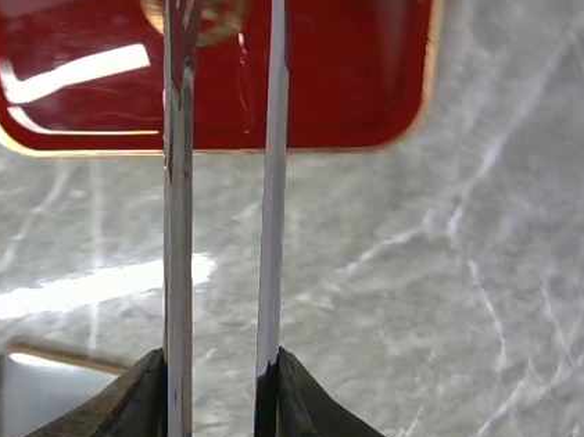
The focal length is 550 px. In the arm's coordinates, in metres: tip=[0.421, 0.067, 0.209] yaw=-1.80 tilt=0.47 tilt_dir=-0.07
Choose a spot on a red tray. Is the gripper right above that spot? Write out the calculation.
Red tray: at (64, 49)
Where the gripper would land: (260, 197)
Error right in the picture ≈ -0.108 m
Error up in the picture ≈ 0.083 m
Picture right, in the arm's axes = (cos(yaw), sin(yaw)) = (cos(-1.80), sin(-1.80)) = (-0.227, -0.974)
Picture up, in the arm's axes = (-sin(yaw), cos(yaw)) = (0.974, -0.227)
Move = error right × picture right + error up × picture up = -0.108 × (-0.227, -0.974) + 0.083 × (0.974, -0.227) = (0.105, 0.086) m
New position = tip + move = (0.421, 0.067) + (0.105, 0.086) = (0.526, 0.153) m
Length of the move = √(0.105² + 0.086²) = 0.136 m
Lined up (within 0.02 m)? 0.136 ≥ 0.02, so no
